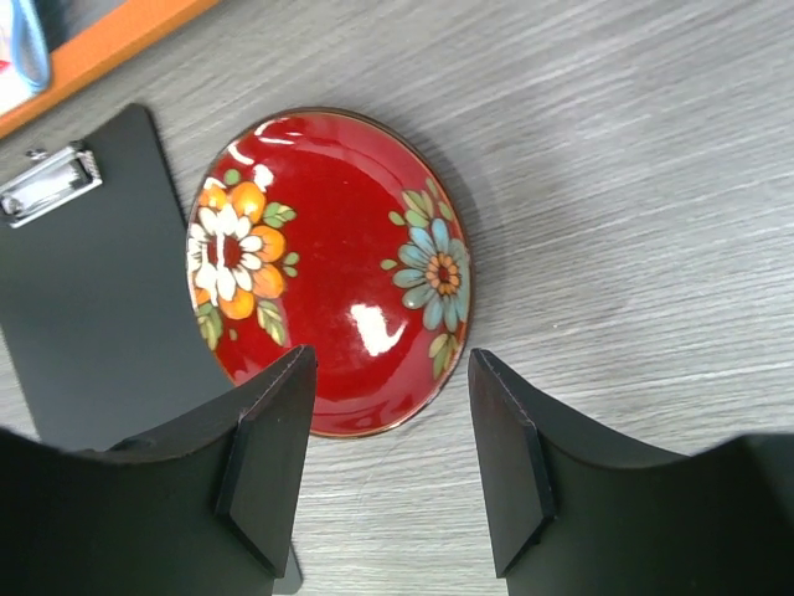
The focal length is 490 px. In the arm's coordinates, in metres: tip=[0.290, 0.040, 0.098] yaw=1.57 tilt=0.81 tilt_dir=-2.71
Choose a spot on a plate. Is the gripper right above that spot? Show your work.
Plate: pixel (326, 241)
Where the gripper would land: (452, 319)
Gap right in the image ≈ -0.057 m
Gap up in the image ≈ 0.032 m
Image right, in the arm's axes = (cos(yaw), sin(yaw)) = (cos(1.57), sin(1.57)) = (0.001, 1.000)
Image up, in the arm's axes = (-sin(yaw), cos(yaw)) = (-1.000, 0.001)
Move = gap right · image right + gap up · image up = -0.057 · (0.001, 1.000) + 0.032 · (-1.000, 0.001) = (-0.032, -0.057) m
Goal = tip + move = (0.290, 0.040) + (-0.032, -0.057) = (0.258, -0.017) m
Distance to move = √((-0.032)² + (-0.057)²) = 0.065 m
Lined up (within 0.02 m)? 0.065 ≥ 0.02, so no
